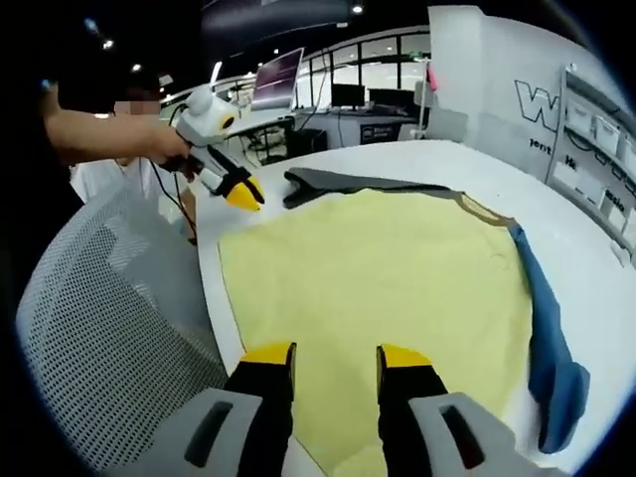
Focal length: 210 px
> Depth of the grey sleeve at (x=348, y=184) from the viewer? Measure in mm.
386 millimeters
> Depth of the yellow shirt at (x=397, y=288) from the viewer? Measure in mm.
199 millimeters
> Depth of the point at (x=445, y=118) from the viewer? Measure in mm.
1796 millimeters
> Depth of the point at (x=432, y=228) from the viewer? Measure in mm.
274 millimeters
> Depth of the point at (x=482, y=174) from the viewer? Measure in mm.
493 millimeters
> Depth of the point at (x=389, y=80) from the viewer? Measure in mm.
2841 millimeters
